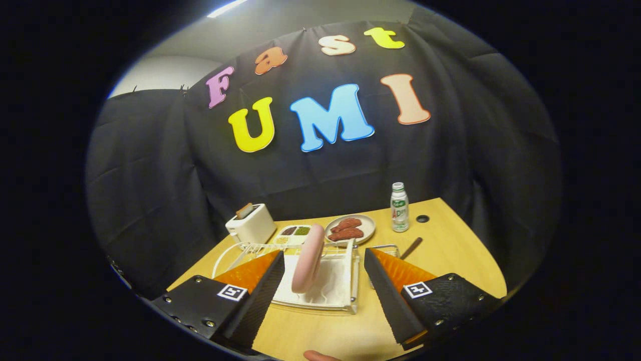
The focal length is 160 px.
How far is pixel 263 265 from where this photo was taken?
11.1cm

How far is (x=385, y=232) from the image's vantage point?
22.03 inches

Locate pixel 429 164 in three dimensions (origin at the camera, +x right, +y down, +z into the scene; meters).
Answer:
(0.479, -0.120, 0.638)

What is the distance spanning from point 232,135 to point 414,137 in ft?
3.087

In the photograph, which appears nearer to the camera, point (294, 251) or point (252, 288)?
point (252, 288)

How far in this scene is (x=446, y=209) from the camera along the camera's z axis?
0.559 meters

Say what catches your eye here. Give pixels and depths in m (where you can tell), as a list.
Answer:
- white bottle (399,207): 0.488 m
- white toaster (250,224): 0.611 m
- white dish rack (321,302)
- pink plate (308,258)
- dark spoon handle (412,247)
- wire basket (391,248)

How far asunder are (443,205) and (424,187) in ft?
0.452

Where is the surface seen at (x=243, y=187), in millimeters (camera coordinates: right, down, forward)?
(-480, 2, 880)

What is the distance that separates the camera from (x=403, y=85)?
0.529 m

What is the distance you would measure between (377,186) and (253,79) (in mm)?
943

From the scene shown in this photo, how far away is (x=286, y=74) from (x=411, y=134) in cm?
69.1

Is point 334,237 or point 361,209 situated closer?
point 334,237

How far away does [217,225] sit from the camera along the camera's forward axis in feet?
3.284

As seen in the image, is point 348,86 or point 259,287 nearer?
point 259,287

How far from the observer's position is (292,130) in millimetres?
727

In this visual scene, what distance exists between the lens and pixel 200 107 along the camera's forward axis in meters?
0.758

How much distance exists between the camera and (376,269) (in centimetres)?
10.9
